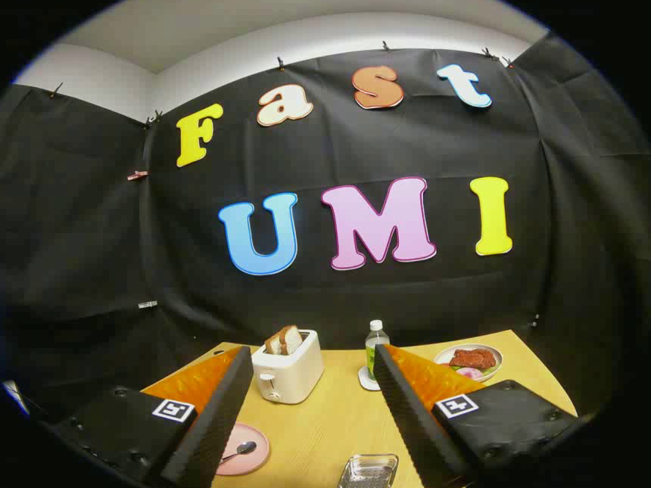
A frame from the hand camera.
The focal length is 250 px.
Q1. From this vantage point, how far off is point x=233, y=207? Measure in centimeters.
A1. 91.4 centimeters

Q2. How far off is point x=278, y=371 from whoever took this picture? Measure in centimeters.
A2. 48.6 centimeters

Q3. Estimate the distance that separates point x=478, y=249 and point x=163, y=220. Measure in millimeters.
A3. 1337 millimeters

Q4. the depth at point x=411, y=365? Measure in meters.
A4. 0.110 meters

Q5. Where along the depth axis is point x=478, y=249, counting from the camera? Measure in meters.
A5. 0.740 meters

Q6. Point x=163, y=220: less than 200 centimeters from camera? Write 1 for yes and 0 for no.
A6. 1

